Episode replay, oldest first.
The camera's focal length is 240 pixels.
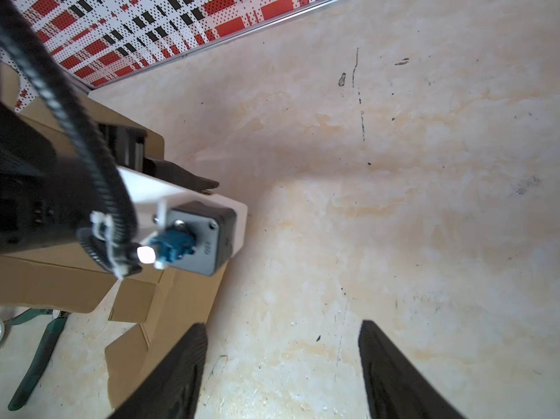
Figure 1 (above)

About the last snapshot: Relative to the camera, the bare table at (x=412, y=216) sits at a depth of 24.2 cm.
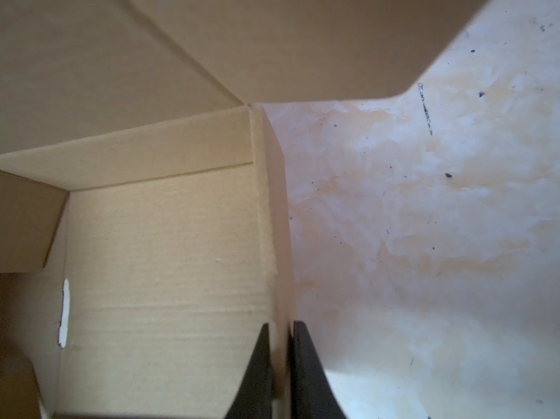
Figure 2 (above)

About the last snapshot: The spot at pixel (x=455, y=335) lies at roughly 14.0 cm from the camera.
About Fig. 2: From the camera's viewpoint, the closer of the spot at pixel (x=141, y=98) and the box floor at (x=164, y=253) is the spot at pixel (x=141, y=98).
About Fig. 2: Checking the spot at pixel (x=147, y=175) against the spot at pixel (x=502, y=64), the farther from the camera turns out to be the spot at pixel (x=502, y=64).
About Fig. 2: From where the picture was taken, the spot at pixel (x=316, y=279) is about 17.4 cm away.
